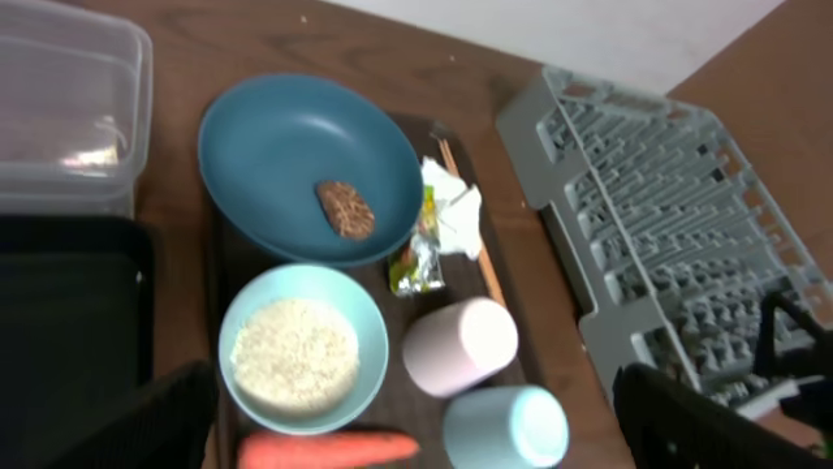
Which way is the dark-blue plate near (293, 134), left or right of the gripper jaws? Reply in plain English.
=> The dark-blue plate near (293, 134) lies to the gripper's left.
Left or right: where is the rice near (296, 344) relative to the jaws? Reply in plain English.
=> To bring the tool in line with the rice near (296, 344), nudge it left.
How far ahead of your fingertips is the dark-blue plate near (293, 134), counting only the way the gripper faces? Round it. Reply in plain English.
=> The approach-axis offset between the TCP and the dark-blue plate near (293, 134) is 35 centimetres.
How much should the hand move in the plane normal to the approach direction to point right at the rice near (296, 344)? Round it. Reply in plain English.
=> To line the gripper up with the rice near (296, 344) in its own frame, it should move 9 centimetres left and 15 centimetres down.
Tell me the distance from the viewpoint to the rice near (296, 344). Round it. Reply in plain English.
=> From the viewpoint of this photo, the rice near (296, 344) is 32 centimetres away.
